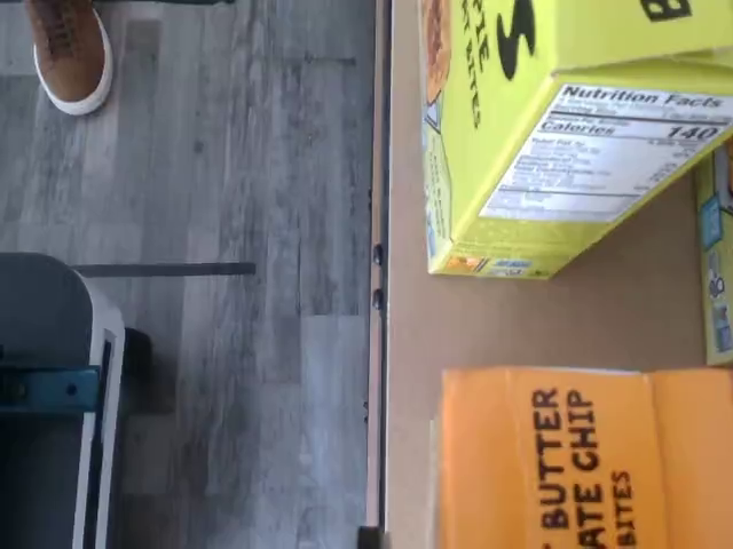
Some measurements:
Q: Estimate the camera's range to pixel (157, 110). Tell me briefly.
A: Around 109 cm.
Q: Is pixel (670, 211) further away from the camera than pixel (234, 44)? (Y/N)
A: N
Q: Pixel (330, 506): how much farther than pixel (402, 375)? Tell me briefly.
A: Approximately 67 cm.
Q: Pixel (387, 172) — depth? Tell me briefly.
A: Maybe 30 cm.
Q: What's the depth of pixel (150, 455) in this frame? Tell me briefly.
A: Roughly 95 cm from the viewpoint.
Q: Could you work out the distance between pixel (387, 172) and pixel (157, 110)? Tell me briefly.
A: Roughly 89 cm.
